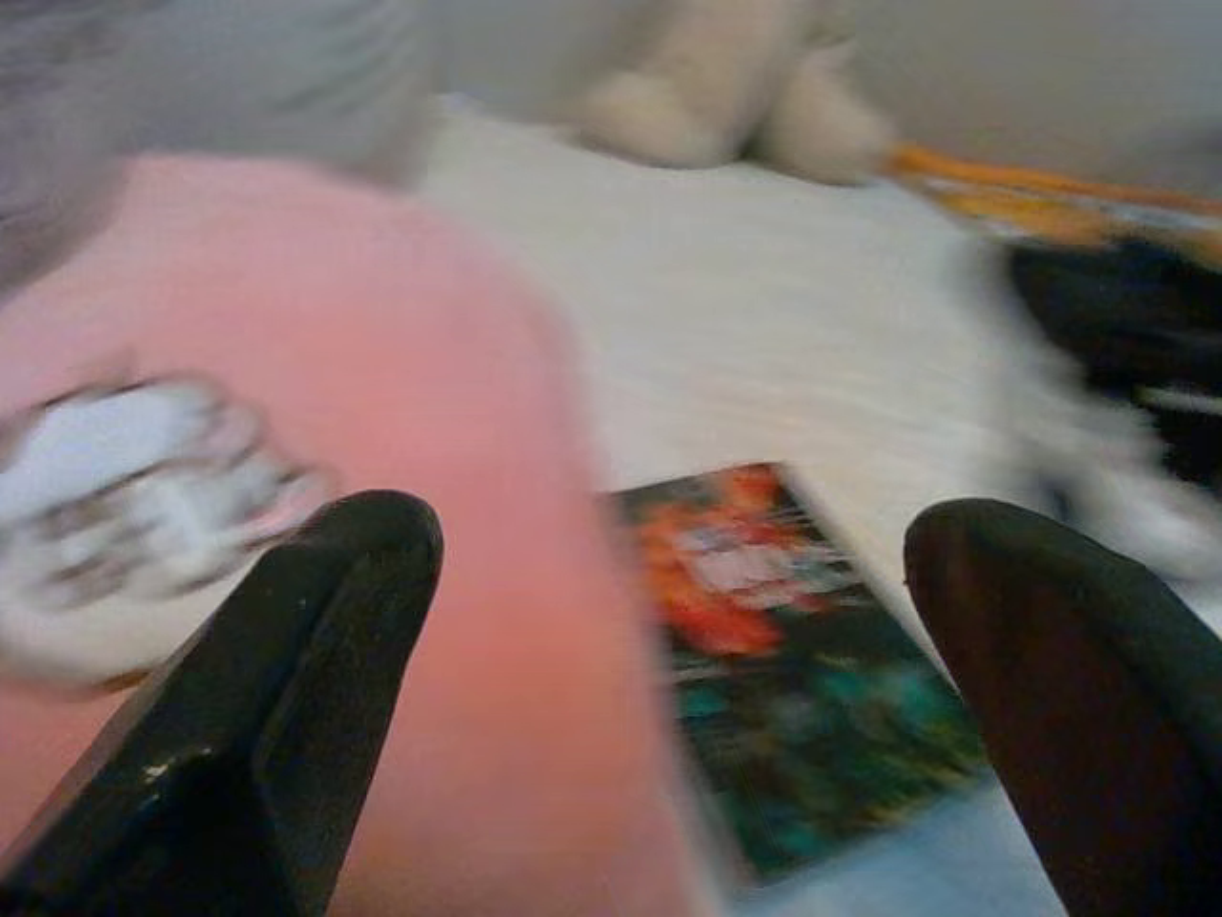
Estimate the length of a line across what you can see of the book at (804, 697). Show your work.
Actual size: about 20.7 cm
Opposite edges: (699, 476), (869, 833)
Size in the image = sqrt((869 - 699)^2 + (833 - 476)^2) = 395 px
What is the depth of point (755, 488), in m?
0.461
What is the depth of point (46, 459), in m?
0.186
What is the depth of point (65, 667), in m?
0.162
